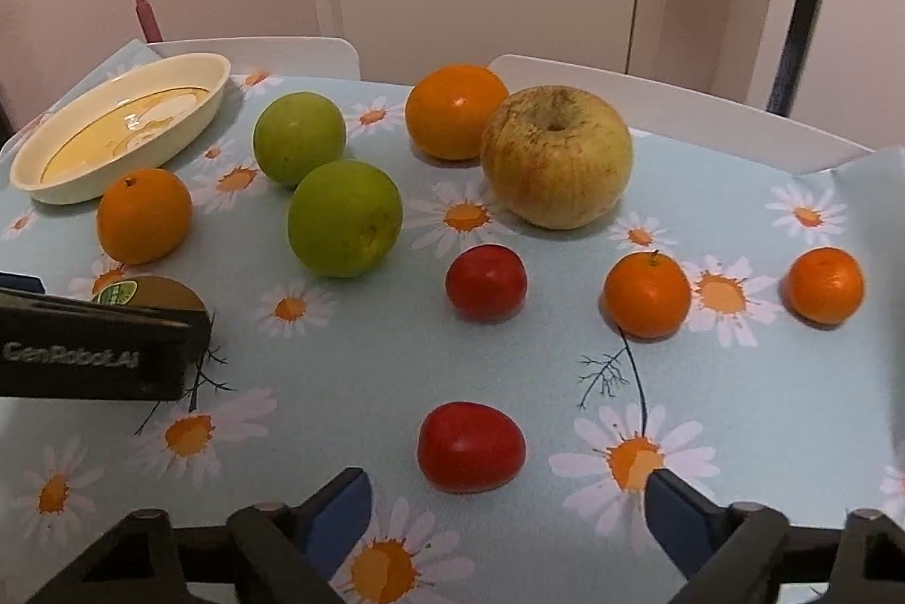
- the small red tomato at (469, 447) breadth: 35 mm.
